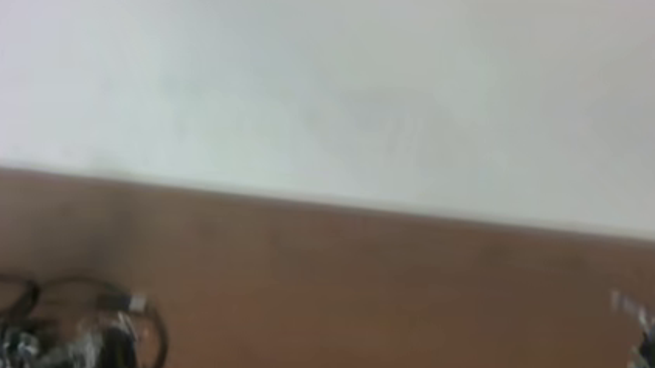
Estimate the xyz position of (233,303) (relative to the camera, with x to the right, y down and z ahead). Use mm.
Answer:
(-85, 110, 470)

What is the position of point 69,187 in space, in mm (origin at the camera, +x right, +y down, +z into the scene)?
(-363, 5, 746)

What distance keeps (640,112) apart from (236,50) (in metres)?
0.472

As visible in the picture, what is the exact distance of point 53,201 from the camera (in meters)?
0.699

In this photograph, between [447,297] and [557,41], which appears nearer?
[447,297]

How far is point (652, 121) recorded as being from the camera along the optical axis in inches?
20.37

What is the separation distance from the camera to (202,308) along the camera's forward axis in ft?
1.522

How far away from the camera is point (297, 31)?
603 millimetres

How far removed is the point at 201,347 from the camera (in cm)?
41.6

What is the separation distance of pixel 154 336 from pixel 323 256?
18.8 cm

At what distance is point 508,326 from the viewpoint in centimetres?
42.5

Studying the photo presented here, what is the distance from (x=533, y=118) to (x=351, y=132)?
0.215m

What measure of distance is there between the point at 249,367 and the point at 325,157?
0.316 m

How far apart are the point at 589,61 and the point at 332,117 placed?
0.297 m

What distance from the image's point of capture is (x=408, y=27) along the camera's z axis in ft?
1.850

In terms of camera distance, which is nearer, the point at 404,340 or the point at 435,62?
the point at 404,340

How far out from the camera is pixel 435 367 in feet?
1.258

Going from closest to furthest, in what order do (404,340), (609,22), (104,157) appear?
(404,340) < (609,22) < (104,157)

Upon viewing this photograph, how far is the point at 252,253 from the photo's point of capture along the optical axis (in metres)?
0.557

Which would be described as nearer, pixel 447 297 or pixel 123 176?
pixel 447 297

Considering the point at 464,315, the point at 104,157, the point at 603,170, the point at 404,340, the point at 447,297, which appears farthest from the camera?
the point at 104,157

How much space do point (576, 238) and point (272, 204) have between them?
1.263 feet

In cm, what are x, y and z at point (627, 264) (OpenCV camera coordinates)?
(32.6, 8.8, 51.4)
